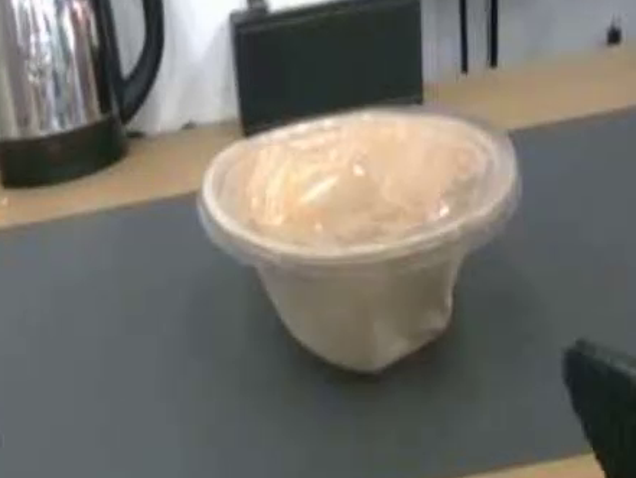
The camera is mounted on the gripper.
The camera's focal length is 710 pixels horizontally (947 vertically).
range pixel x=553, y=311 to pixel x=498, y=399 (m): 0.077
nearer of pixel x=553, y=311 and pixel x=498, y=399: pixel x=498, y=399
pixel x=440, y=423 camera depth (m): 0.304
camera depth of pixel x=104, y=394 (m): 0.352
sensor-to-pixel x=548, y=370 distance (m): 0.331
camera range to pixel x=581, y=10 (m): 2.852
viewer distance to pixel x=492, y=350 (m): 0.351
